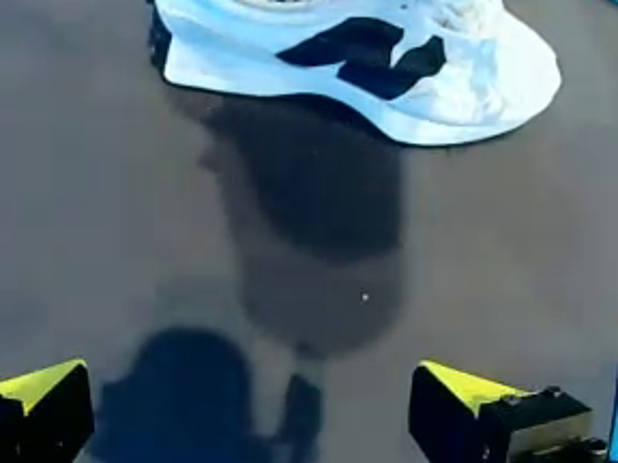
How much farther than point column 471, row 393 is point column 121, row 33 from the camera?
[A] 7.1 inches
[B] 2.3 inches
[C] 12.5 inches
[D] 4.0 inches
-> A
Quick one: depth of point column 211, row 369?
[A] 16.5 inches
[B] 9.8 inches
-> B
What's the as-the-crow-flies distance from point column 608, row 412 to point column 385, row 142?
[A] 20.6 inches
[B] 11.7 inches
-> B
